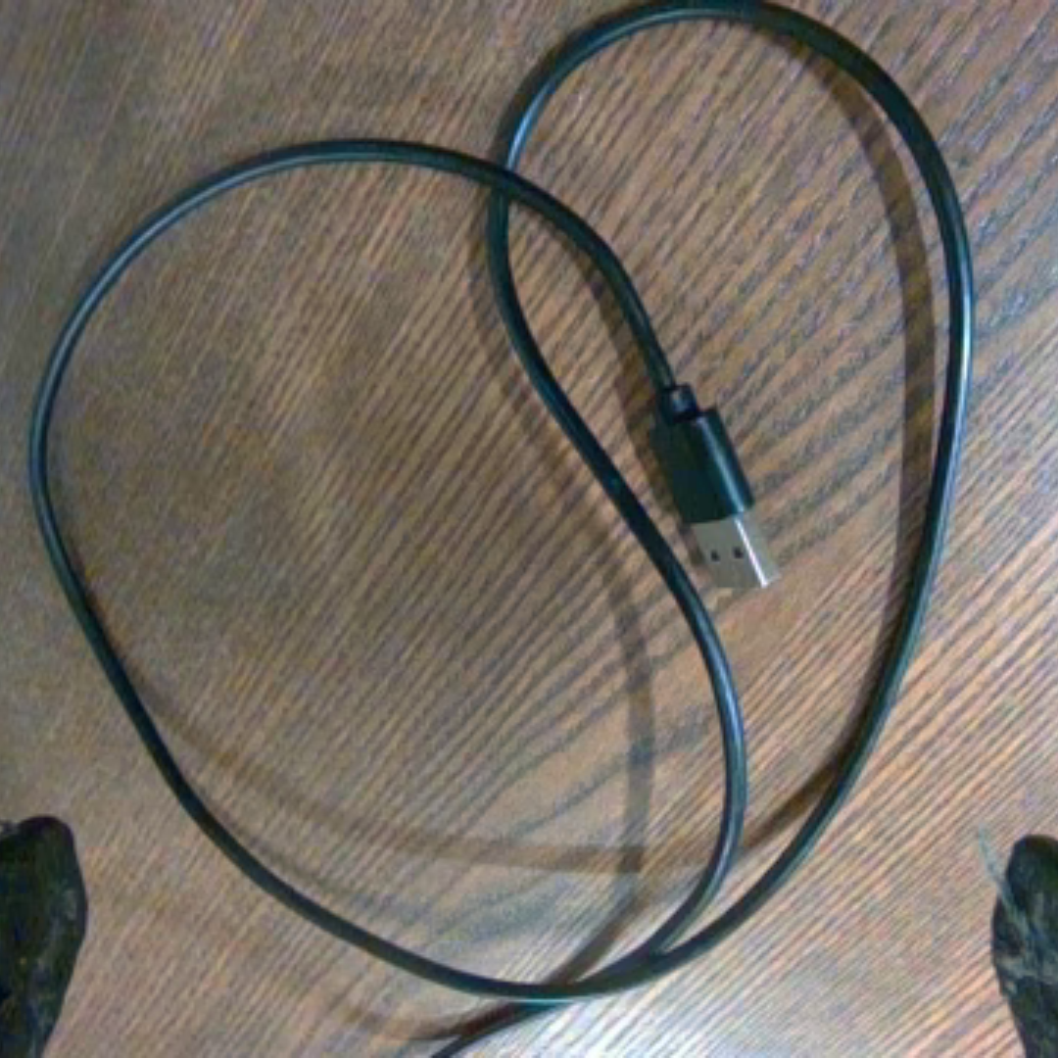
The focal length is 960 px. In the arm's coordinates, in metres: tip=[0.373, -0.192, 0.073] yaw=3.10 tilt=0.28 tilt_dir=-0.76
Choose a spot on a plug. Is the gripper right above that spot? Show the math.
Plug: at (709, 486)
Spot straight below the gripper: (645, 616)
Offset right in the picture ≈ 0.010 m
Offset up in the picture ≈ 0.025 m
Picture right, in the arm's axes = (cos(yaw), sin(yaw)) = (cos(3.10), sin(3.10)) = (-0.999, 0.042)
Picture up, in the arm's axes = (-sin(yaw), cos(yaw)) = (-0.042, -0.999)
Move = offset right × picture right + offset up × picture up = 0.010 × (-0.999, 0.042) + 0.025 × (-0.042, -0.999) = (-0.011, -0.025) m
Target = tip + move = (0.373, -0.192) + (-0.011, -0.025) = (0.362, -0.217) m
Distance to move = √((-0.011)² + (-0.025)²) = 0.027 m
Lined up (within 0.02 m)? 0.027 ≥ 0.02, so no
